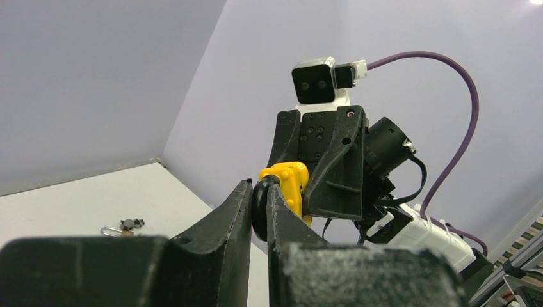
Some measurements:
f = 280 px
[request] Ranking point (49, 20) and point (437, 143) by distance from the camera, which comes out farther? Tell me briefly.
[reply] Point (437, 143) is farther.
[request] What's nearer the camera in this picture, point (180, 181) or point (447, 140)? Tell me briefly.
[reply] The nearer one is point (447, 140).
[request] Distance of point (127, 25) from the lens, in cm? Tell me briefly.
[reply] About 65.8 cm from the camera.
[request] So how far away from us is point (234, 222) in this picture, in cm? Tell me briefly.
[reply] It's 9.1 cm away.
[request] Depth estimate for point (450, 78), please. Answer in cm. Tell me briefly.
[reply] Looks like 67.7 cm.
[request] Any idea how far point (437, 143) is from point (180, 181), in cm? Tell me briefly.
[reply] About 83.0 cm apart.
